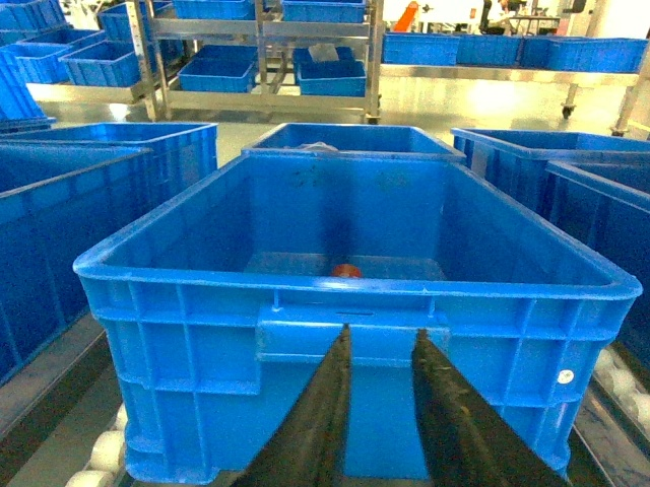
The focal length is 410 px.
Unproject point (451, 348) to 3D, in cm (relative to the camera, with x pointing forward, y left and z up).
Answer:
(23.2, -6.7, -5.5)

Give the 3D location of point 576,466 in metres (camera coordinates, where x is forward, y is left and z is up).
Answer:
(0.307, -0.183, -0.162)

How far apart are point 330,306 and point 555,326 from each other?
0.410 ft

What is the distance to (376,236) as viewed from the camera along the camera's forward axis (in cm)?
64.2

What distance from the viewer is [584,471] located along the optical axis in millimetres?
301

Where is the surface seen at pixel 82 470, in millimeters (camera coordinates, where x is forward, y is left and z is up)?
(315, 195, -170)

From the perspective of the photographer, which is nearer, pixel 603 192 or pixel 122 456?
pixel 122 456

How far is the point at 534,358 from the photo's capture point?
23.5 centimetres

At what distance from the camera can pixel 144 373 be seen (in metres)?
0.248

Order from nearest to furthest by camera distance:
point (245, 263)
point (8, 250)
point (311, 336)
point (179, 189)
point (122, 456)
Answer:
point (311, 336)
point (122, 456)
point (8, 250)
point (245, 263)
point (179, 189)

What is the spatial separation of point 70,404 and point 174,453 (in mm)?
155

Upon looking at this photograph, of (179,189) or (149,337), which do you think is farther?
(179,189)

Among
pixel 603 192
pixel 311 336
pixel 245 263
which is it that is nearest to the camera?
pixel 311 336

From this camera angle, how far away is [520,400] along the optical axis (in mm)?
244

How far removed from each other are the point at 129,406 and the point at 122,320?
73 mm

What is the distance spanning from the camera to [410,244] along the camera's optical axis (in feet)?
2.114

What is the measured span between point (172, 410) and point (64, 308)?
0.885 ft

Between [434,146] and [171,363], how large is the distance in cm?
67.1

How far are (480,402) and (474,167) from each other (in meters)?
0.892

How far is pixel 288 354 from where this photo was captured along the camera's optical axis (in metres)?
0.216

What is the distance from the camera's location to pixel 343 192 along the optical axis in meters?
0.617

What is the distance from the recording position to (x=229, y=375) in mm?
243

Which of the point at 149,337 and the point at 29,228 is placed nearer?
the point at 149,337
